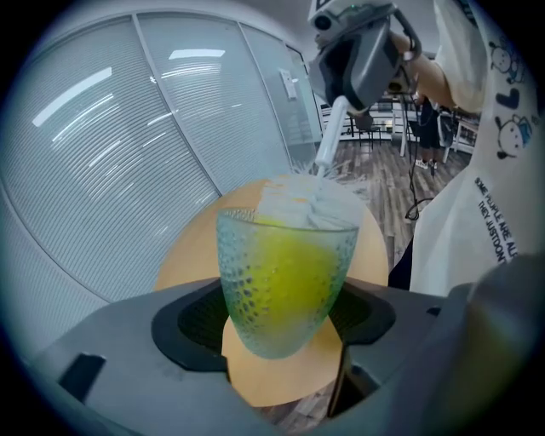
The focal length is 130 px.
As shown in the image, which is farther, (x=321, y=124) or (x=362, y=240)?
(x=321, y=124)

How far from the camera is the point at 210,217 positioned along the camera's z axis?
2.195 feet

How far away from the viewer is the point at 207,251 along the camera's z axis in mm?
473

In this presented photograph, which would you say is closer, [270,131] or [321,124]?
[270,131]

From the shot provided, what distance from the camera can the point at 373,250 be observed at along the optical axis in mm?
265

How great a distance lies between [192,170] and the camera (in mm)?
708

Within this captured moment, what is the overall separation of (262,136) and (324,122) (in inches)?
98.29

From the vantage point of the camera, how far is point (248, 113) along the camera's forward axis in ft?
3.112

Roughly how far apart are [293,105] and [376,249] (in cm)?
208.3

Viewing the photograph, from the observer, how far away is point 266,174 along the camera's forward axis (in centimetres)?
128.5

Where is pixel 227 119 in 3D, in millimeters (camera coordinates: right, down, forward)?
(-357, -749, 817)

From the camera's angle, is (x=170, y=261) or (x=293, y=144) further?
(x=293, y=144)

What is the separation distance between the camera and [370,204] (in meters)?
1.214

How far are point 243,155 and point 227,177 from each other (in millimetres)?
247

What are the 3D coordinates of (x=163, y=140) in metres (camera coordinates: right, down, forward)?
(-0.622, -0.429, 0.527)

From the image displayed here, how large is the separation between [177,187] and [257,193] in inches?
19.43

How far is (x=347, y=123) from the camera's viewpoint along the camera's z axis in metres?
2.360
